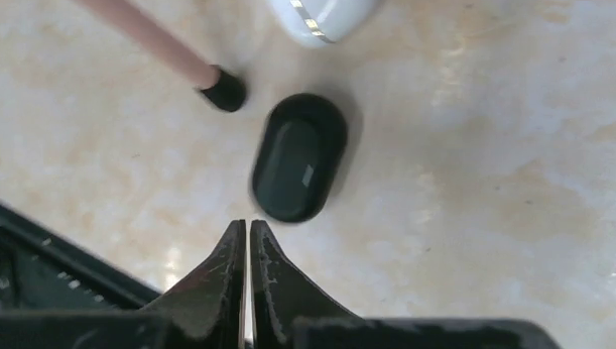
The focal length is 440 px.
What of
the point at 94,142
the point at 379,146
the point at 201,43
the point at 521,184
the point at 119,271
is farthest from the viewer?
the point at 119,271

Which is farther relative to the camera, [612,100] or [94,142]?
[94,142]

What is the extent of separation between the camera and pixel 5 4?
0.322m

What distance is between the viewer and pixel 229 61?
23.7cm

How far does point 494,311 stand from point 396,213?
0.060m

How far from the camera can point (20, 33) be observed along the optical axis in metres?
0.323

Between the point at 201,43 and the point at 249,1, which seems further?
the point at 201,43

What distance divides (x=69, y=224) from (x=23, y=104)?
110mm

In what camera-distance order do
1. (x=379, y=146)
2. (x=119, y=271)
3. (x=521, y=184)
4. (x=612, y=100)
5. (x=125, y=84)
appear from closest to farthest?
(x=612, y=100), (x=521, y=184), (x=379, y=146), (x=125, y=84), (x=119, y=271)

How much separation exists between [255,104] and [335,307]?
6.69 inches

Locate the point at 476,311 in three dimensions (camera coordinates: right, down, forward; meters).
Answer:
(0.077, 0.063, 0.210)

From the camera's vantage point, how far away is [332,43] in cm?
19.4

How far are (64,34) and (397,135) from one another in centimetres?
25.1

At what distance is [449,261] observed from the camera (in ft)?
0.688

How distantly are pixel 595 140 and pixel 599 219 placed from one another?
0.031m

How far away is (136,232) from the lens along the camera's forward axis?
1.036 ft

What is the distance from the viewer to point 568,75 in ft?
0.556

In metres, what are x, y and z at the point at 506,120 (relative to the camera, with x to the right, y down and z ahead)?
(0.079, -0.022, 0.183)

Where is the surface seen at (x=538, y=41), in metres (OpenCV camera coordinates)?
(0.086, -0.050, 0.171)

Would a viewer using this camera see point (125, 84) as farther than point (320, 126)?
Yes

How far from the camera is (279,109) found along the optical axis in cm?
20.9

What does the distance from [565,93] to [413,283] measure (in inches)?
4.21

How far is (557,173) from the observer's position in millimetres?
180
